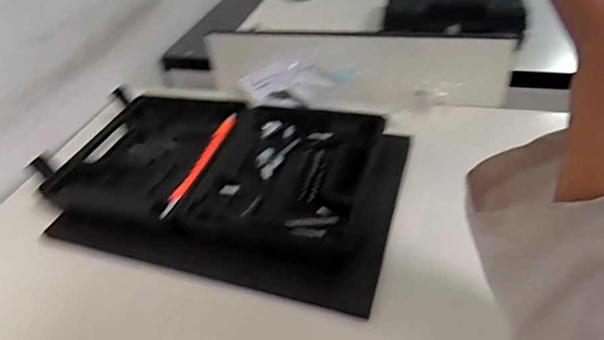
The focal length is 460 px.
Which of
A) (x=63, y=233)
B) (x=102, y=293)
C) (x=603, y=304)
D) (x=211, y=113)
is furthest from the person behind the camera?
(x=211, y=113)

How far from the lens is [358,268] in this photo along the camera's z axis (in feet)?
1.30

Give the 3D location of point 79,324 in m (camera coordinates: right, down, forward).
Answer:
(-0.193, 0.134, 0.400)

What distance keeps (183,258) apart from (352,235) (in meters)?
0.16

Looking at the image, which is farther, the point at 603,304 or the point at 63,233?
the point at 63,233

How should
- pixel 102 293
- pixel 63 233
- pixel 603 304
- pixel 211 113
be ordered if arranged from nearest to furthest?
pixel 603 304 → pixel 102 293 → pixel 63 233 → pixel 211 113

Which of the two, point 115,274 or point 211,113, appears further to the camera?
point 211,113

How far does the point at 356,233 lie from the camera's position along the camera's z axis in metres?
0.41

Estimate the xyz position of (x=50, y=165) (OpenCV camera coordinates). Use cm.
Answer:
(-27.8, -0.5, 50.3)

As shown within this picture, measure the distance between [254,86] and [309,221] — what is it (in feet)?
0.86

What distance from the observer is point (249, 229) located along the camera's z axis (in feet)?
1.37

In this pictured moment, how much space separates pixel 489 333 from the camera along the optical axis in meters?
0.35

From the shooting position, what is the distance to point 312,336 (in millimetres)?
365

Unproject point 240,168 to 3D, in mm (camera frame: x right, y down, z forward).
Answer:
(-67, -2, 498)

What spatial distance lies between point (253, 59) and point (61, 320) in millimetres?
396

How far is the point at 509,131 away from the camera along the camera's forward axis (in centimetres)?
55.5

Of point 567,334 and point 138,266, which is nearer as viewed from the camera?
point 567,334

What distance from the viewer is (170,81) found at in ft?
2.70

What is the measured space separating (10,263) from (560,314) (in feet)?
1.52

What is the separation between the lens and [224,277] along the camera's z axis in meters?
0.41

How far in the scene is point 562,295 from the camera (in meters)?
0.24

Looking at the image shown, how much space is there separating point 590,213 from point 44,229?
0.48m

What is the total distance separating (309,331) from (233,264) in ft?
0.30
